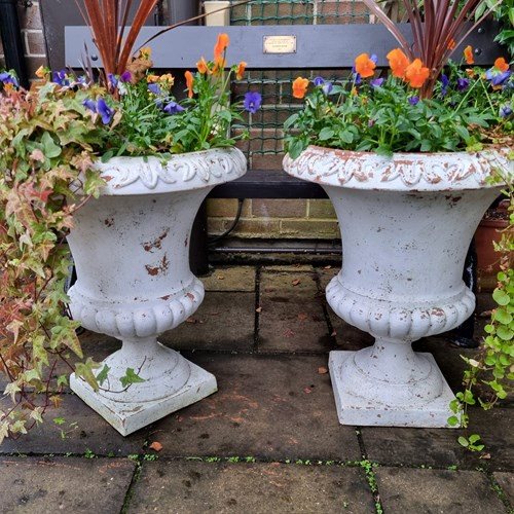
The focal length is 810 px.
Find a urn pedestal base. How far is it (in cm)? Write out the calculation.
Location: (154, 395)
Edge pixels: (90, 407), (215, 378)
Size in pixels = sqrt((215 - 90)**2 + (407 - 378)**2) = 128 px
True size ~ 34.5 cm
Depth = focal length * true size / size in pixels = 810 * 34.5 / 128 = 218.3 cm
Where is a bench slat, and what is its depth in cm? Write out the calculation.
Location: (250, 46)
Edge pixels: (65, 46), (497, 46)
Size in pixels = 497 - 65 = 432 px
True size ~ 137.4 cm
Depth = focal length * true size / size in pixels = 810 * 137.4 / 432 = 257.6 cm
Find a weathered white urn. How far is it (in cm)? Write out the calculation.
Location: (144, 280)
Edge pixels: (125, 434), (156, 158)
Size in pixels = sqrt((156 - 125)**2 + (434 - 158)**2) = 278 px
True size ~ 71.0 cm
Depth = focal length * true size / size in pixels = 810 * 71.0 / 278 = 206.9 cm
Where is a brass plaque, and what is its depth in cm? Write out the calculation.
Location: (279, 44)
Edge pixels: (263, 44), (295, 44)
Size in pixels = 295 - 263 = 32 px
True size ~ 10.2 cm
Depth = focal length * true size / size in pixels = 810 * 10.2 / 32 = 258.2 cm
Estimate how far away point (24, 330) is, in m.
1.848
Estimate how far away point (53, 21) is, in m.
2.962
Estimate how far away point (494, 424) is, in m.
2.173
